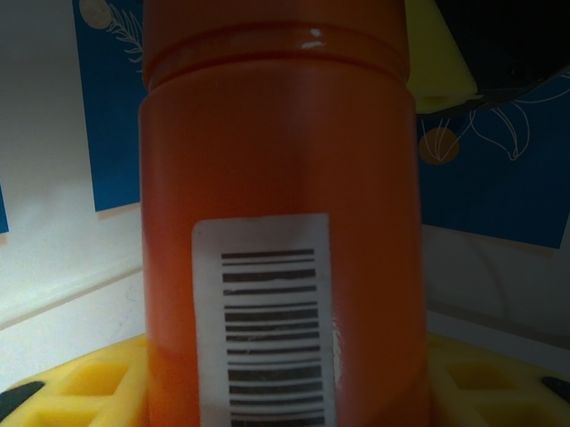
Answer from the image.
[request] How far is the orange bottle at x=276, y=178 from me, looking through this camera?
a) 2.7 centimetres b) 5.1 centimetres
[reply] b)
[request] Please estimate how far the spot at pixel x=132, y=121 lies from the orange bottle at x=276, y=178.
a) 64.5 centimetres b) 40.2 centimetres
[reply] a)
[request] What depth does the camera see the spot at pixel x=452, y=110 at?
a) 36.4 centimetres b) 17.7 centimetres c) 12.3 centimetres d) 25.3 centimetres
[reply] c)
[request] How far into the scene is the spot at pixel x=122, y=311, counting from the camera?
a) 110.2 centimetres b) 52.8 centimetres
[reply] b)
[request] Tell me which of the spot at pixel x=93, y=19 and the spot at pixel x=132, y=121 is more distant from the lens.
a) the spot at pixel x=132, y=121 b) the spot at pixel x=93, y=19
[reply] a)
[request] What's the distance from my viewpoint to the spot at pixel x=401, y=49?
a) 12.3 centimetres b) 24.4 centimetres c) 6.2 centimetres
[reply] c)
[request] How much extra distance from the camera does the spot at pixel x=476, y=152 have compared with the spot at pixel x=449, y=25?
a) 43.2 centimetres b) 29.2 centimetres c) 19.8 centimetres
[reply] a)
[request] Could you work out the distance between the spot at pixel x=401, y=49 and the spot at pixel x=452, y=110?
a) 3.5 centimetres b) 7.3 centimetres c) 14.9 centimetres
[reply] b)
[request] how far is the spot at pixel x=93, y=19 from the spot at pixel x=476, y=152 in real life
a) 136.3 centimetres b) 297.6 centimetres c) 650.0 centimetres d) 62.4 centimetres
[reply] d)
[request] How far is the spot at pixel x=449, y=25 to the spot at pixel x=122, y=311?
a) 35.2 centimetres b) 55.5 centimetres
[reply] b)
